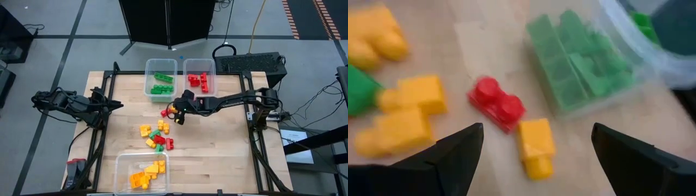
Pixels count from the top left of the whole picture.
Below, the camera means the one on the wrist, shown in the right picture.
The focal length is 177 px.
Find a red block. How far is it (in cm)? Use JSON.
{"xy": [497, 104], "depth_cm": 17.9}
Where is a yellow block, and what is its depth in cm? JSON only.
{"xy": [534, 142], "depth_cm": 16.4}
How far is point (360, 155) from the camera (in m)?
0.146
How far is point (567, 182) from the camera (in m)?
0.185
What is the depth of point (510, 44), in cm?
23.5
